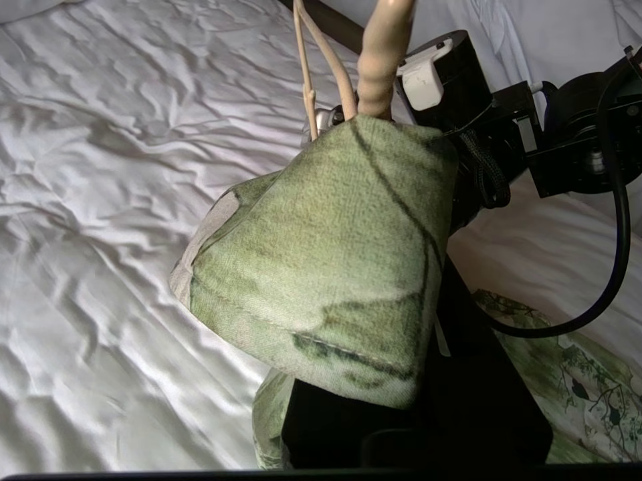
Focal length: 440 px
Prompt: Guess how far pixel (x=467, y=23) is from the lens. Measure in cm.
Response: 114.9 centimetres

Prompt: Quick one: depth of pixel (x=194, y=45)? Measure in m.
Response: 0.714 metres

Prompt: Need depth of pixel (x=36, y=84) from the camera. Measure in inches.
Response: 24.3 inches

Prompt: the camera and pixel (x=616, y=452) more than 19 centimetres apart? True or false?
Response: True

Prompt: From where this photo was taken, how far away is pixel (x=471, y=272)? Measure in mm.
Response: 521 millimetres

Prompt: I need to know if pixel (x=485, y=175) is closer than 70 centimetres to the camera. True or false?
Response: True

